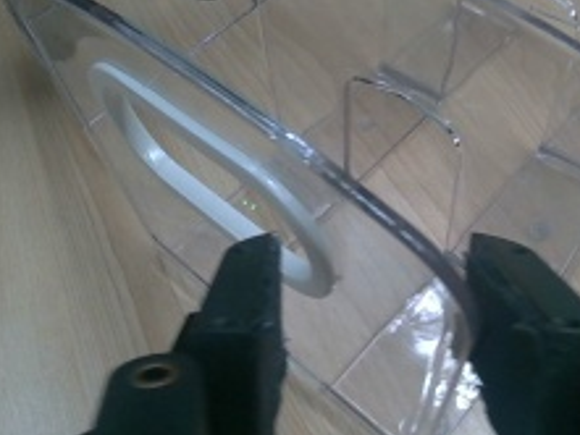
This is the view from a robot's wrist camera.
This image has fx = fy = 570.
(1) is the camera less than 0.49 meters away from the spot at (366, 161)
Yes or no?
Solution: Yes
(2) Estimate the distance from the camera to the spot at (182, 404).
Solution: 0.07 meters
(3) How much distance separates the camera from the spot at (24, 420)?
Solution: 0.22 meters
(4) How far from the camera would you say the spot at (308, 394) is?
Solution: 0.22 meters
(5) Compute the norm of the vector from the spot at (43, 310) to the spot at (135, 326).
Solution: 0.04 meters
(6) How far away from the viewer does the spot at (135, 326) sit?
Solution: 0.24 meters
